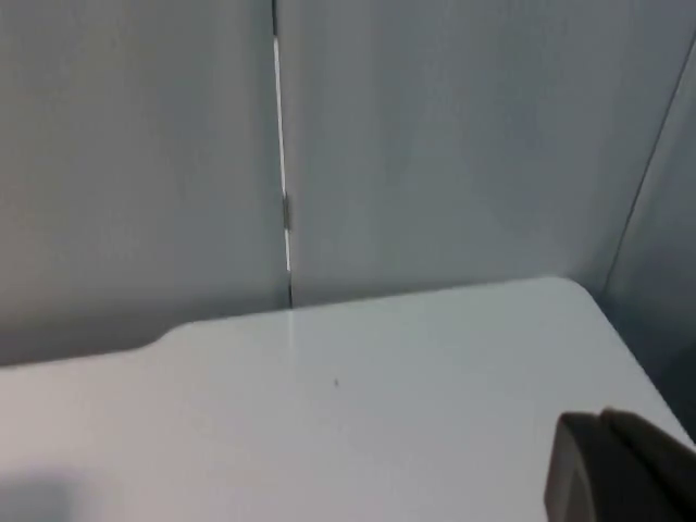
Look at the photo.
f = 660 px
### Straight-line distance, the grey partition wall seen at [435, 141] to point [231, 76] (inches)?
Estimated: 8.6 in.

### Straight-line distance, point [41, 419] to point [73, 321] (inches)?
Estimated: 5.6 in.

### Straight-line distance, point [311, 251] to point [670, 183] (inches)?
Estimated: 16.4 in.

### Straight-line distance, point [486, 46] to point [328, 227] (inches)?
Estimated: 9.8 in.

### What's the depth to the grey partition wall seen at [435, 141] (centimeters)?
About 69.3 cm from the camera.

